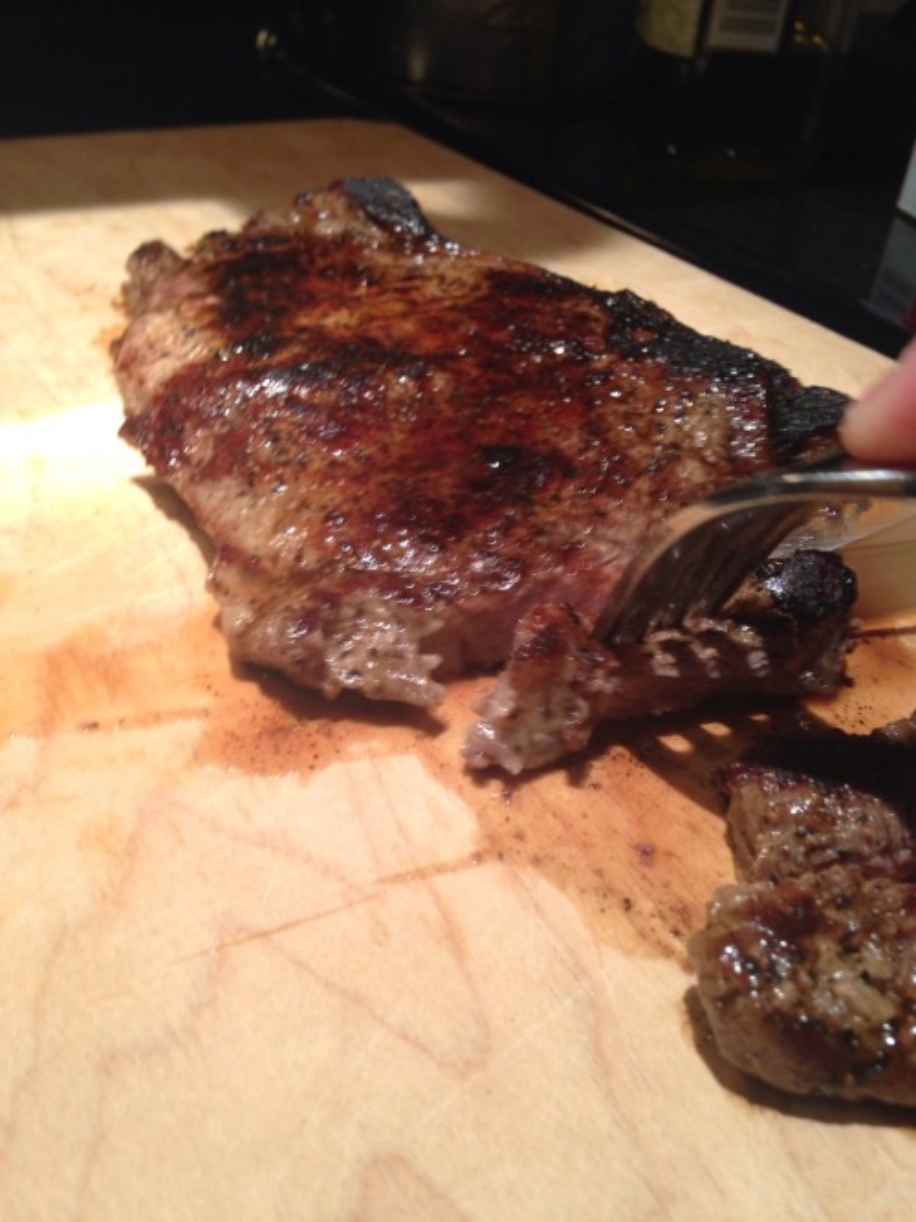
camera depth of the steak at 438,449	39 centimetres.
